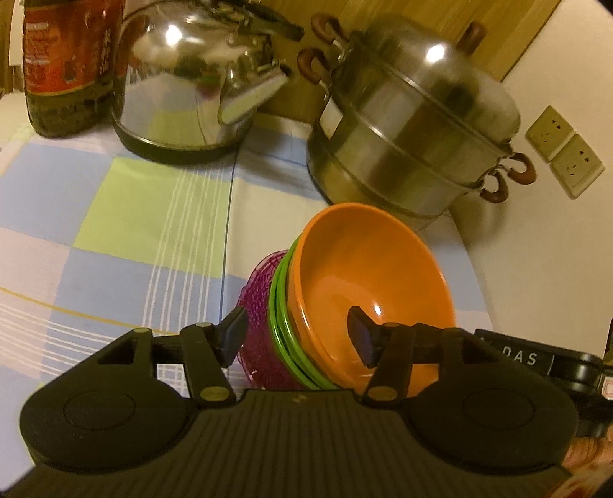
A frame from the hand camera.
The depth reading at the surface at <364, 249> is 9.7 inches.
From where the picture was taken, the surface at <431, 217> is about 15.2 inches away.
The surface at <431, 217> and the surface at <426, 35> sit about 10.0 inches from each other.
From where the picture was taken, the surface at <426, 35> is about 9.4 inches away.
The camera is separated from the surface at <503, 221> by 17.5 inches.
